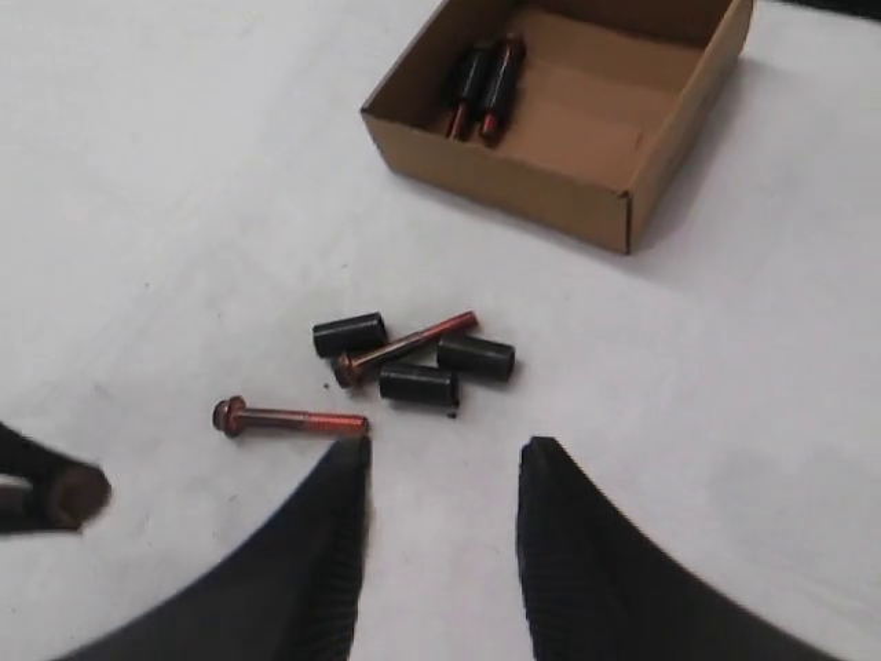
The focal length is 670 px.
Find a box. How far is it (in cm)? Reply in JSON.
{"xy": [551, 186], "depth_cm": 31.1}
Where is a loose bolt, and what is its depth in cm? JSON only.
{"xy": [291, 417], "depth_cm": 31.7}
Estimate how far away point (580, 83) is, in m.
0.386
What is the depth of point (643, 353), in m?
0.306
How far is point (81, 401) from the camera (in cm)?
35.6
